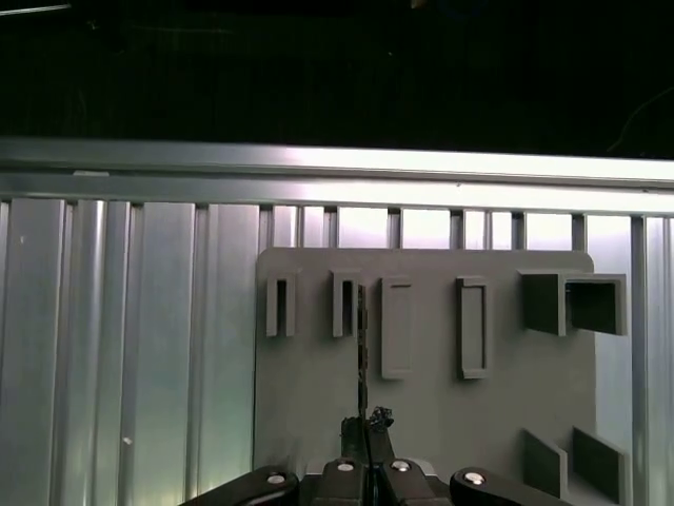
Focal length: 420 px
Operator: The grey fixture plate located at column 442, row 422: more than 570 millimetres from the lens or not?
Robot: Nope.
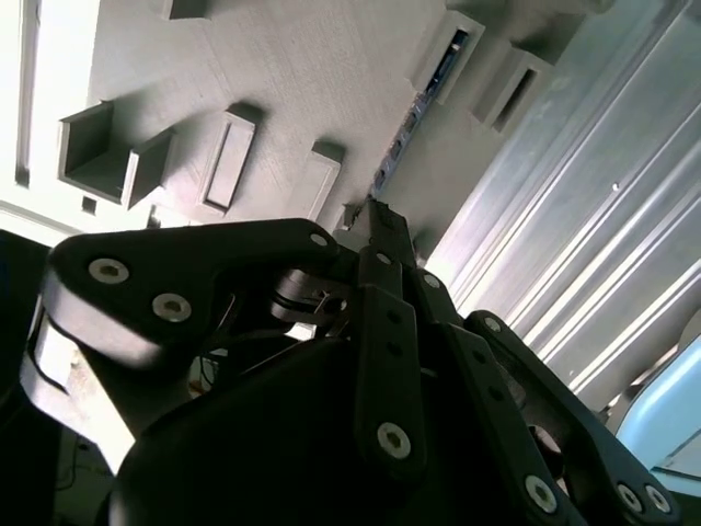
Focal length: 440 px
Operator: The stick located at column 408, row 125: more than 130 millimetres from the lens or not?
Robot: Yep.
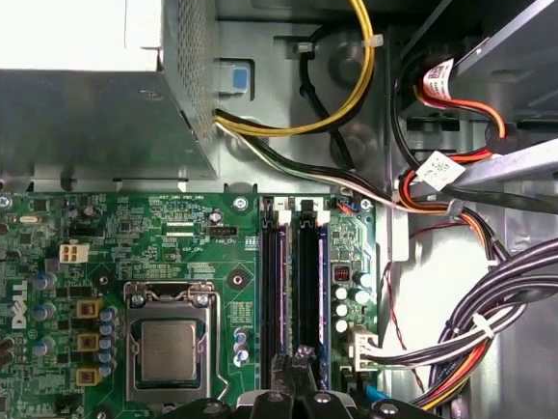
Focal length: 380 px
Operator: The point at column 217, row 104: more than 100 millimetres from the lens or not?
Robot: Yep.
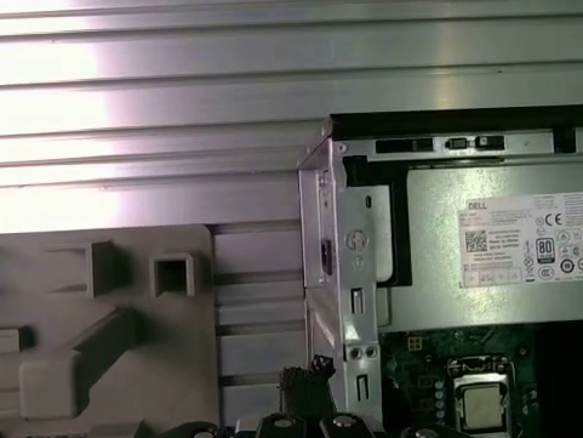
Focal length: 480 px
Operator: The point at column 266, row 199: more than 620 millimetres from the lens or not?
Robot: Nope.
